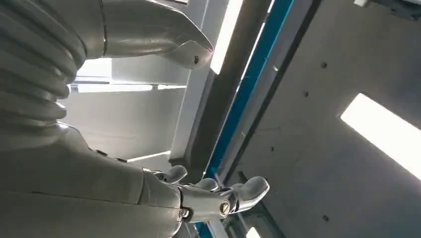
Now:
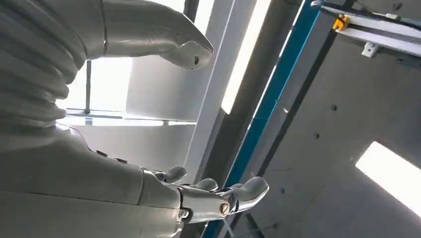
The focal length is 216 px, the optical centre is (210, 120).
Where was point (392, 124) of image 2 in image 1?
[379, 79]
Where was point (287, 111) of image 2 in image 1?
[276, 69]
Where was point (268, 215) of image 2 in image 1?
[259, 172]
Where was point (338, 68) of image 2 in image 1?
[330, 22]
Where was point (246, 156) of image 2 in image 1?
[237, 116]
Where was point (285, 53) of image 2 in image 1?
[274, 8]
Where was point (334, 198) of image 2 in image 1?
[320, 152]
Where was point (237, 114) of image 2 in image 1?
[226, 75]
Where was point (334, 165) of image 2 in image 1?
[321, 122]
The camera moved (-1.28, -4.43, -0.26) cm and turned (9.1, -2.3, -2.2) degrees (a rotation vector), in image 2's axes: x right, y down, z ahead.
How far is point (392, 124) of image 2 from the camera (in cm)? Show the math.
Match in image 1: (379, 79)
Lens distortion: small
With the camera's turn undone = (379, 79) rotated by (-9.1, 2.3, 2.2) degrees = (392, 120)
Shift in y = 120 - 124 = -4 px, too small to triangulate
Estimated depth ≈ 170.5 cm
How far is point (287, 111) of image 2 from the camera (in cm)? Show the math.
Match in image 1: (276, 69)
Lens distortion: small
With the camera's turn undone = (276, 69) rotated by (-9.1, 2.3, 2.2) degrees = (285, 106)
Shift in y = 106 - 111 = -5 px, too small to triangulate
Estimated depth ≈ 197.4 cm
